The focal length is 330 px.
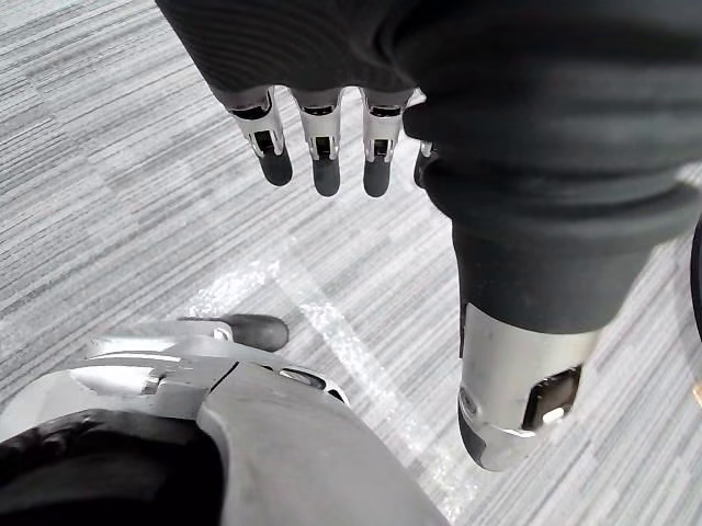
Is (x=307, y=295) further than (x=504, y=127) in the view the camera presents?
Yes

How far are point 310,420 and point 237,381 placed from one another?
41 millimetres

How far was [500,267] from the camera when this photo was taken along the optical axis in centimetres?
6.7

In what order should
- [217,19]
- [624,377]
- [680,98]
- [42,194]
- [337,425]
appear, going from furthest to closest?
[624,377], [42,194], [337,425], [217,19], [680,98]

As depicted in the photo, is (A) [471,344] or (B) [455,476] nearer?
(A) [471,344]

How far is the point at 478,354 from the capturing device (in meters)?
0.082

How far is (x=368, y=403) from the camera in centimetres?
60.0

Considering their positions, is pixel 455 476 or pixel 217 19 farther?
pixel 455 476

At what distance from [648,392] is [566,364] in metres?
1.070

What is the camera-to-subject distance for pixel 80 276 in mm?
494

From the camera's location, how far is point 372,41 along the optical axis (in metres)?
0.065

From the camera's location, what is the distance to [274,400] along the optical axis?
14.0 cm

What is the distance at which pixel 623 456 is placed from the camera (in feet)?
2.582

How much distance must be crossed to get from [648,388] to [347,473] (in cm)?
106.9

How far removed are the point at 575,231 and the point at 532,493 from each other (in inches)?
33.35

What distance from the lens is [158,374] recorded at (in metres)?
0.152

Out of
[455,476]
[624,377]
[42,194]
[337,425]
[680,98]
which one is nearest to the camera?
[680,98]

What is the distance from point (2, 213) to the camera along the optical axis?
475 millimetres

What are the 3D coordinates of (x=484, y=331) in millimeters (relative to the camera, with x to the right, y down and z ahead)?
(29, 14, 78)

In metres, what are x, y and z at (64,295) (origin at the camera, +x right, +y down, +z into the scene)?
(-0.434, 0.033, 0.486)

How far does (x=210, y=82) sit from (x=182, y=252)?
0.495 meters

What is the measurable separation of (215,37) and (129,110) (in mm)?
605

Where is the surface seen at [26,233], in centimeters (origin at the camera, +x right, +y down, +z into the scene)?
(-48.6, -5.6, 48.1)
